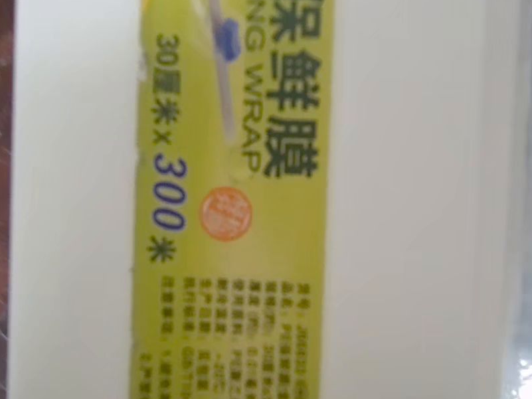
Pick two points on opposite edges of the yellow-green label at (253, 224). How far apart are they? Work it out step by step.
Actual size ≈ 2.8 cm
Edges: (136, 221), (324, 227)
Size in pixels = sqrt((324 - 136)^2 + (227 - 221)^2) = 188 px
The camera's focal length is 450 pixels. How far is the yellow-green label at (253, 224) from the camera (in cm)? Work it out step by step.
Depth = focal length * actual size / size in pixels = 450 * 2.8 / 188 = 6.7 cm
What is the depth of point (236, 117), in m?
0.066
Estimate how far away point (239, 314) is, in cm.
6.7
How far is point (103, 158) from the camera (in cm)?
6.8
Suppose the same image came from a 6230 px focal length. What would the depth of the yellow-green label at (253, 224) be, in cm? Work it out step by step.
Depth = focal length * actual size / size in pixels = 6230 * 2.8 / 188 = 92.8 cm
